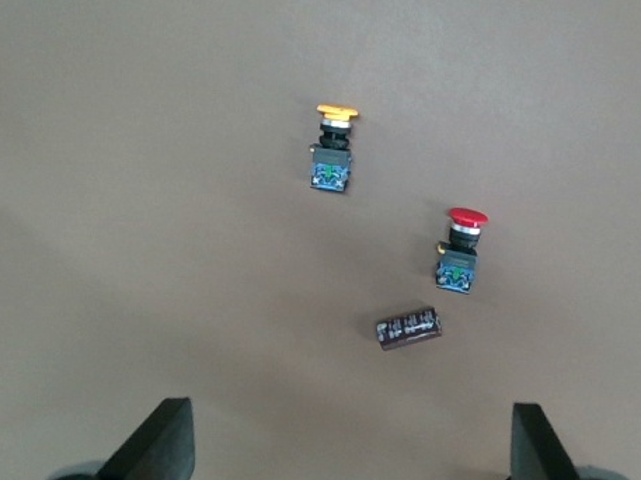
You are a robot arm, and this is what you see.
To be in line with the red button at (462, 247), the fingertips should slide 80 millimetres right.
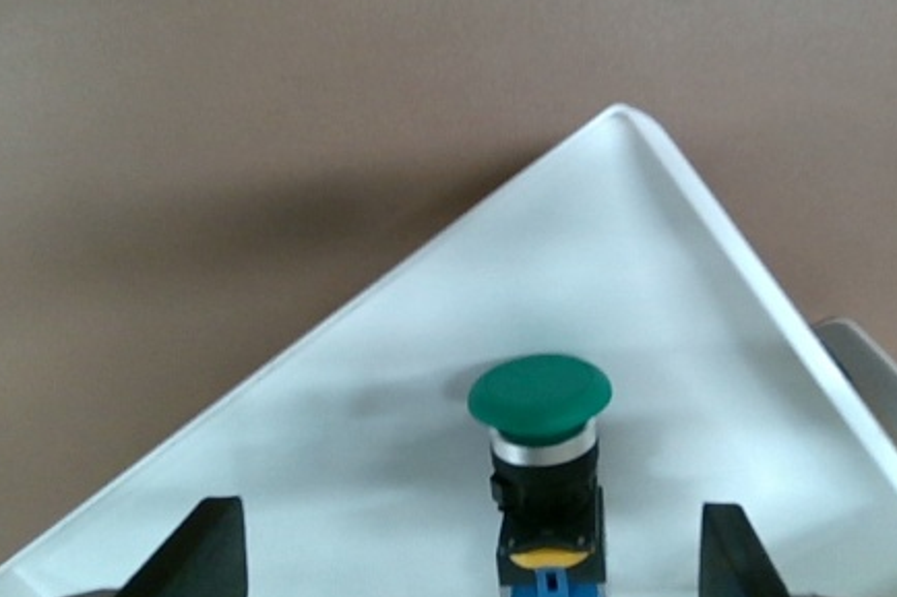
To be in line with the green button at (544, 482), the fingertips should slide 14 millimetres right.
